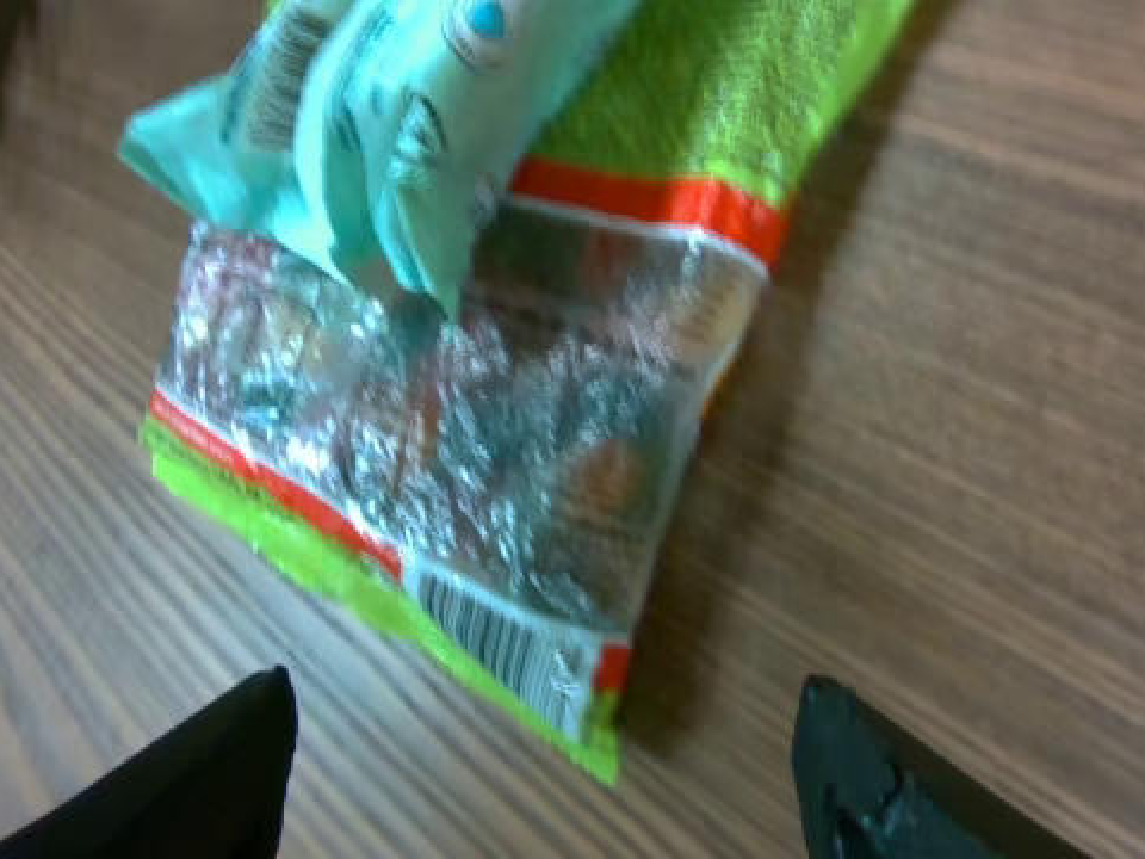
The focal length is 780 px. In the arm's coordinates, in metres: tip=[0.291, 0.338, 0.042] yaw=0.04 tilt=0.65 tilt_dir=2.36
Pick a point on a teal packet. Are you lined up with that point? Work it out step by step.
Teal packet: pixel (342, 151)
Spot straight below the gripper: (647, 644)
Offset right in the image ≈ -0.034 m
Offset up in the image ≈ 0.074 m
Image right, in the arm's axes = (cos(yaw), sin(yaw)) = (cos(0.04), sin(0.04)) = (0.999, 0.040)
Image up, in the arm's axes = (-sin(yaw), cos(yaw)) = (-0.040, 0.999)
Move = offset right × image right + offset up × image up = -0.034 × (0.999, 0.040) + 0.074 × (-0.040, 0.999) = (-0.037, 0.073) m
New position = tip + move = (0.291, 0.338) + (-0.037, 0.073) = (0.254, 0.411) m
Length of the move = √((-0.037)² + 0.073²) = 0.082 m
Lined up (within 0.02 m)? 0.082 ≥ 0.02, so no
